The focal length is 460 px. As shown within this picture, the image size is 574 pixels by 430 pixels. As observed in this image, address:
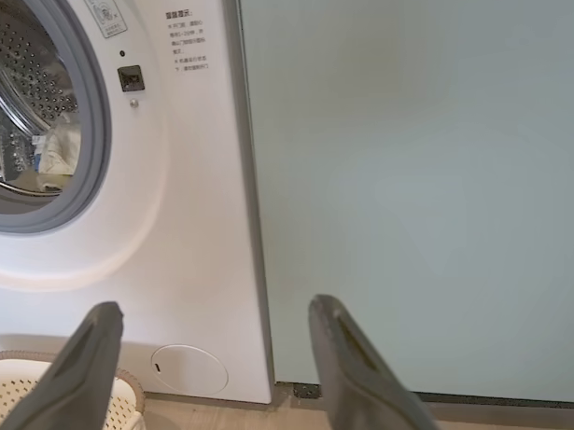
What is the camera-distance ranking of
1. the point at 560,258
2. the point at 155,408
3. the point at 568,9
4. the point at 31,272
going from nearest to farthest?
the point at 568,9
the point at 560,258
the point at 31,272
the point at 155,408

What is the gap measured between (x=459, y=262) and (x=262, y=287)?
20.8 cm

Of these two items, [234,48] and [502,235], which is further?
[502,235]

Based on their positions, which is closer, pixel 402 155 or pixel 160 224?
pixel 402 155

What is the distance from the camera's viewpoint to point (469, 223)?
45.5 cm

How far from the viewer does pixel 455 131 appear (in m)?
0.410

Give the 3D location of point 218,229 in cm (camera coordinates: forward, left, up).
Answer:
(48.1, 7.2, -1.6)

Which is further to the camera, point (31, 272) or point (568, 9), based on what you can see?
point (31, 272)

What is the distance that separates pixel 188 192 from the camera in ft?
1.506

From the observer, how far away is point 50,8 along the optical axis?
1.262ft

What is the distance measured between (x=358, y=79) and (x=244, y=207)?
0.522 feet

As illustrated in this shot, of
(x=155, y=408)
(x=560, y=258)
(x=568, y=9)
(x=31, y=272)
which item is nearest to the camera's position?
(x=568, y=9)

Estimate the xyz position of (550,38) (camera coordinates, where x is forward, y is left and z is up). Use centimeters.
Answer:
(36.9, -18.9, 12.7)

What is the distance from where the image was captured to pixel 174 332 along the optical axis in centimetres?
57.8

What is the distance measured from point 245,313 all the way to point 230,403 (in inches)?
8.55

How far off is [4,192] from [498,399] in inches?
27.20

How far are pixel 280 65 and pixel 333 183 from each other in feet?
0.387

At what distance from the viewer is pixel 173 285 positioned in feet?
1.743

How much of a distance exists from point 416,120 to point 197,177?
0.203 meters

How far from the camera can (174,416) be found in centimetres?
65.5

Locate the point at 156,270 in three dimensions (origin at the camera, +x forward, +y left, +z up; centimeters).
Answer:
(51.9, 15.3, -6.4)

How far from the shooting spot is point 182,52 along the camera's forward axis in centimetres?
38.4

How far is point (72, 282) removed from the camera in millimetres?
555
